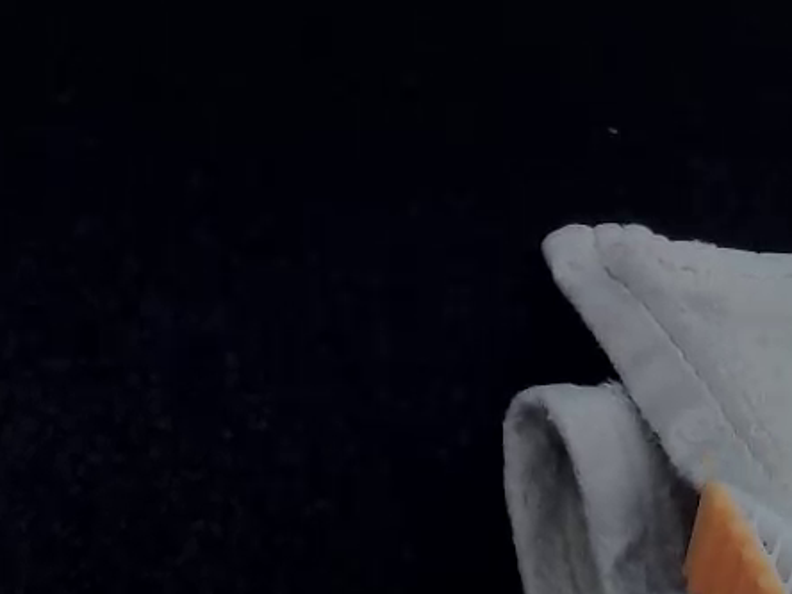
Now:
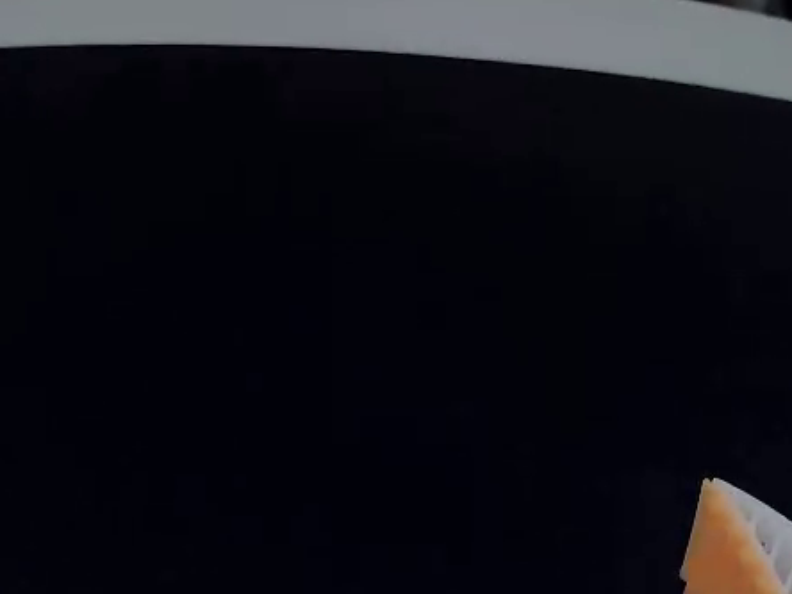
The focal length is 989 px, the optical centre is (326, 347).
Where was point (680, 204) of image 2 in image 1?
out of view
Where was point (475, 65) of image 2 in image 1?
out of view
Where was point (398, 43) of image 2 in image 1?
out of view
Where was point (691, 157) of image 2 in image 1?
out of view
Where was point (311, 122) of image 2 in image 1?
out of view
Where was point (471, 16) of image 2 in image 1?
out of view
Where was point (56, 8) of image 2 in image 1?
out of view
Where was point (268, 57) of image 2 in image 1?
out of view
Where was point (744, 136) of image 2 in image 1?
out of view
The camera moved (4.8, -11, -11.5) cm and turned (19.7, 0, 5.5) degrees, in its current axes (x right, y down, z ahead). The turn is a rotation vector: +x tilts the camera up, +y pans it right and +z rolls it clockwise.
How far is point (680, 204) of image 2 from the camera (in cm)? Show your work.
In image 1: out of view, so can't triangulate
Depth by eye ≈ 67.4 cm
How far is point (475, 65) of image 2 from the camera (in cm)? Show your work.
In image 1: out of view, so can't triangulate
Depth by eye ≈ 79.2 cm
